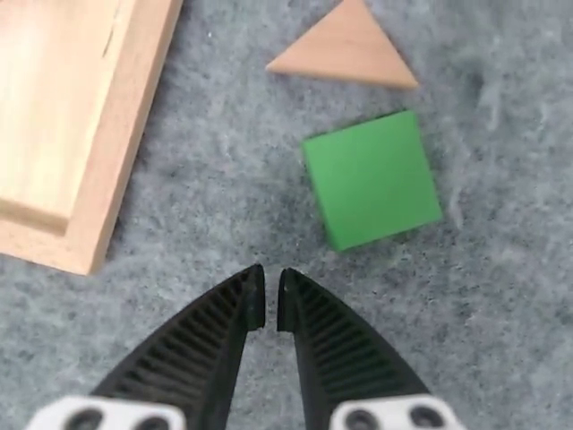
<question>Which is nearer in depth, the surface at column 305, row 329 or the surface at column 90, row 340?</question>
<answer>The surface at column 305, row 329 is in front.</answer>
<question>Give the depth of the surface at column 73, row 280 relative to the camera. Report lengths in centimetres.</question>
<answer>Looks like 12.8 centimetres.</answer>
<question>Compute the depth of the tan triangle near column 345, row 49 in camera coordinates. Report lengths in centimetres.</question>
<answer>Depth: 12.3 centimetres.</answer>
